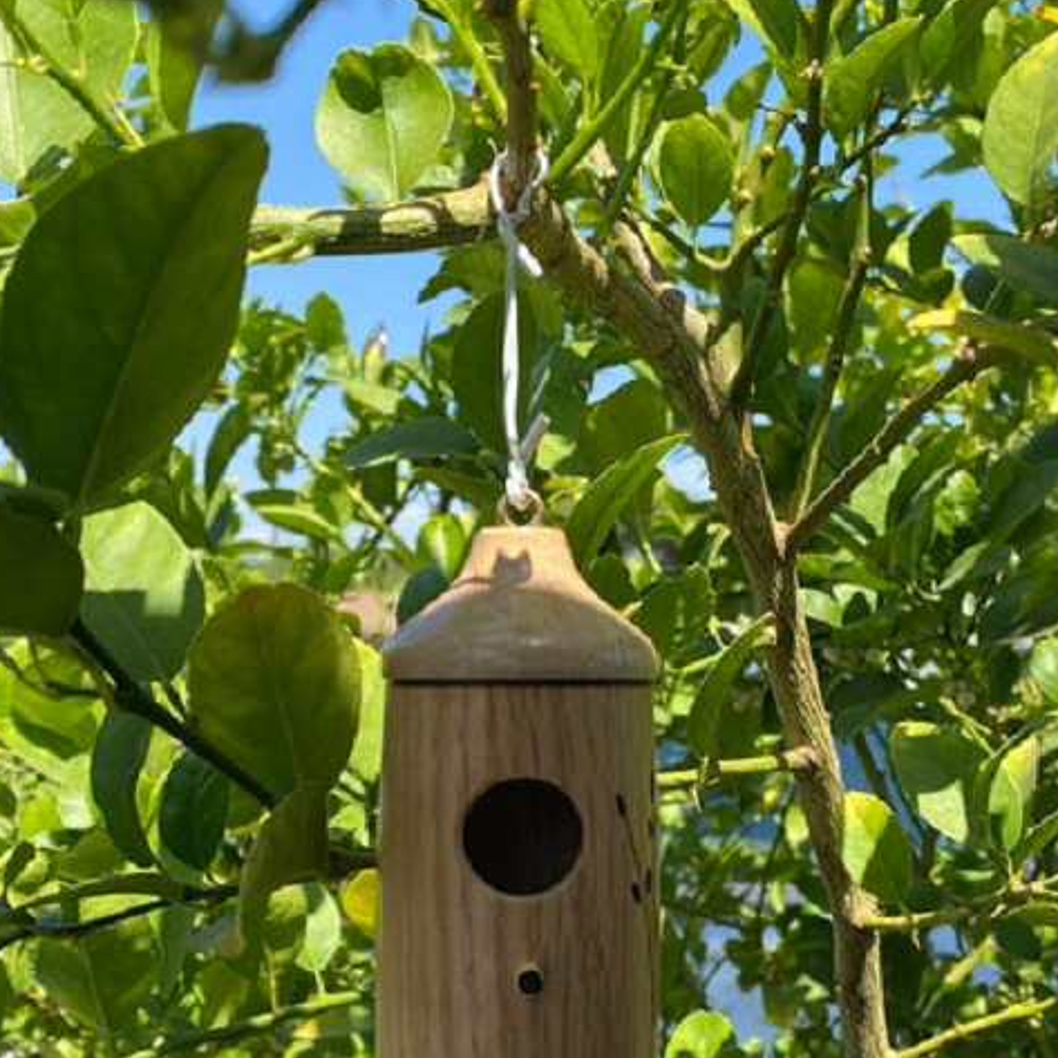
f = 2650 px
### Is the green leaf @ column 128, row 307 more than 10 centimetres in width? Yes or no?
No.

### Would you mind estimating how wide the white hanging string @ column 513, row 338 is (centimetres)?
0.3

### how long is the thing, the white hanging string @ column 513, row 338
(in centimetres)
9.1

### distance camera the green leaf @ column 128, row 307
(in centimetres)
46.0

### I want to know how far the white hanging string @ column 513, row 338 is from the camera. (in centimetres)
65.1

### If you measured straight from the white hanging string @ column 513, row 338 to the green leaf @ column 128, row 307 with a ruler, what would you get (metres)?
0.200

